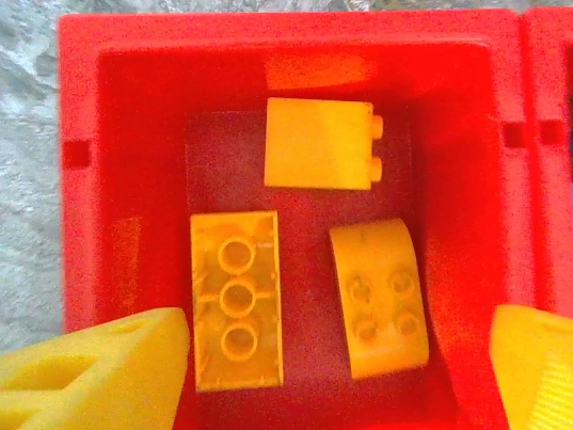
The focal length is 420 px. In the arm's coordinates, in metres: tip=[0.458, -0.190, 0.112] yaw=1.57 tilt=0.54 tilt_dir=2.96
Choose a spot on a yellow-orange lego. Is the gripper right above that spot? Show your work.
Yellow-orange lego: pixel (380, 288)
Spot straight below the gripper: (316, 274)
Gap right in the picture ≈ 0.024 m
Gap up in the picture ≈ -0.004 m
Picture right, in the arm's axes = (cos(yaw), sin(yaw)) = (cos(1.57), sin(1.57)) = (0.001, 1.000)
Picture up, in the arm's axes = (-sin(yaw), cos(yaw)) = (-1.000, 0.001)
Move = gap right × picture right + gap up × picture up = 0.024 × (0.001, 1.000) + (-0.004) × (-1.000, 0.001) = (0.004, 0.024) m
Goal = tip + move = (0.458, -0.190) + (0.004, 0.024) = (0.462, -0.166) m
Distance to move = √(0.004² + 0.024²) = 0.024 m
Lined up (within 0.02 m)? 0.024 ≥ 0.02, so no
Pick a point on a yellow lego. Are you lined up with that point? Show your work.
Yellow lego: pixel (318, 141)
Spot straight below the gripper: (316, 274)
Gap right in the picture ≈ -0.001 m
Gap up in the picture ≈ 0.052 m
Picture right, in the arm's axes = (cos(yaw), sin(yaw)) = (cos(1.57), sin(1.57)) = (0.001, 1.000)
Picture up, in the arm's axes = (-sin(yaw), cos(yaw)) = (-1.000, 0.001)
Move = gap right × picture right + gap up × picture up = -0.001 × (0.001, 1.000) + 0.052 × (-1.000, 0.001) = (-0.052, -0.001) m
Goal = tip + move = (0.458, -0.190) + (-0.052, -0.001) = (0.406, -0.191) m
Distance to move = √((-0.052)² + (-0.001)²) = 0.052 m
Lined up (within 0.02 m)? 0.052 ≥ 0.02, so no
